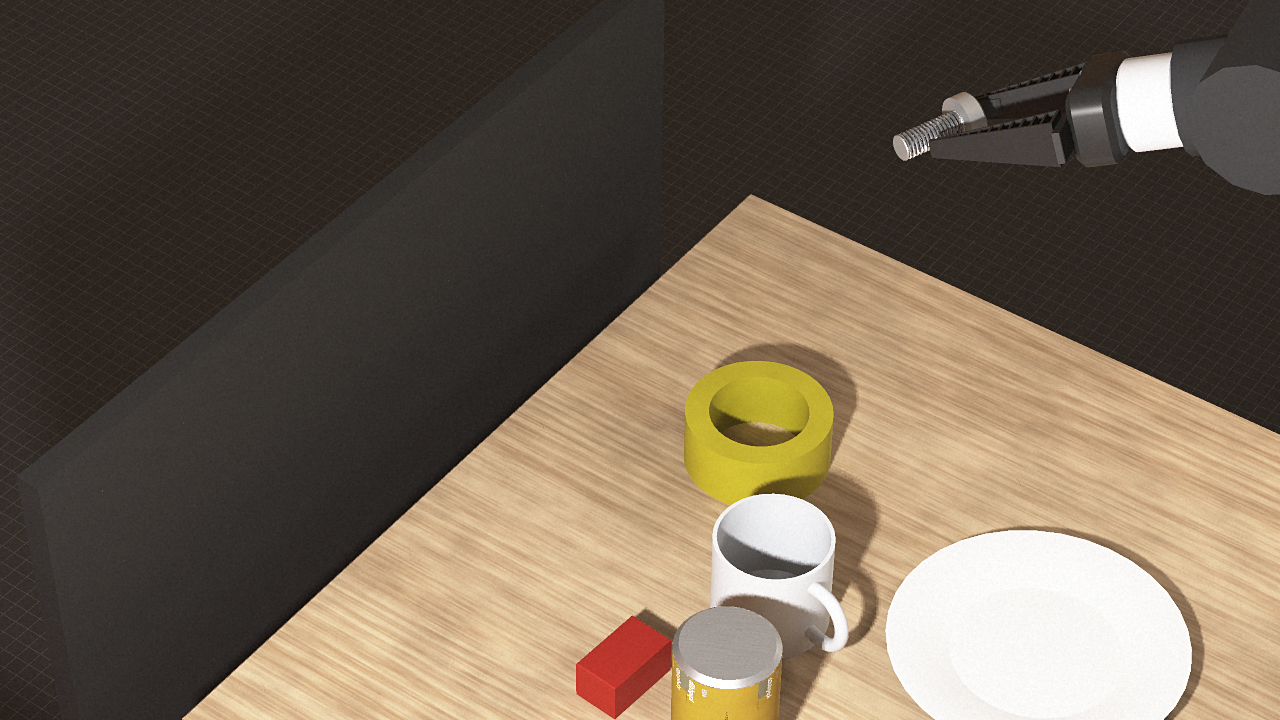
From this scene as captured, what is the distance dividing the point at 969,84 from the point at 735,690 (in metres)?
2.292

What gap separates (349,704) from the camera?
213.2 cm

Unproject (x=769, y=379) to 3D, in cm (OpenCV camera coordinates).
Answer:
(9.9, 1.5, 231.3)

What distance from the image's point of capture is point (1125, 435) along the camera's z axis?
233.8cm

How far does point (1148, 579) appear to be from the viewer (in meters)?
2.204

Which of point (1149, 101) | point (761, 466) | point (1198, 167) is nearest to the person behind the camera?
point (1149, 101)

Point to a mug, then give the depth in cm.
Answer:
[779, 569], 222.4 cm

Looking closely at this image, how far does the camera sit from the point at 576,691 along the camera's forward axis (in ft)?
7.012

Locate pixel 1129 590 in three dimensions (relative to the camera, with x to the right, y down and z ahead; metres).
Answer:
(0.356, 0.168, 2.201)

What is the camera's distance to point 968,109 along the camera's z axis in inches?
84.08

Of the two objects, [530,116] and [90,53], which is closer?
[530,116]

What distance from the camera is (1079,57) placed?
4.231m

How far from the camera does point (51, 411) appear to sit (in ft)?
12.108

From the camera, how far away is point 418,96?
415.4cm

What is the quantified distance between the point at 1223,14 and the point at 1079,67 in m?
2.237

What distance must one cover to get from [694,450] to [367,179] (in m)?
1.819

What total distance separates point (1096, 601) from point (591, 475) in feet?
1.286

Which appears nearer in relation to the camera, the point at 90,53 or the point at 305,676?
the point at 305,676
